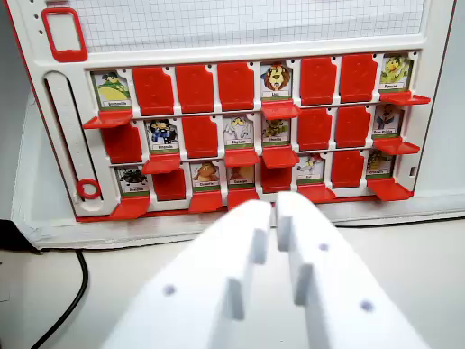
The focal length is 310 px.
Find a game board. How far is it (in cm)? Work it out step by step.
Position in the image: (247, 19)
Endpoints: (34, 94), (435, 94)
Span in pixels = 435 − 34 = 401 px
Real span ≈ 30.9 cm
Distance from the camera = focal length × real span ÷ span in pixels = 310 × 30.9 ÷ 401 = 23.9 cm
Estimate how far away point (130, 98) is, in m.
0.241
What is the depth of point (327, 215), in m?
0.298
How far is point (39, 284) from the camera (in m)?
0.282
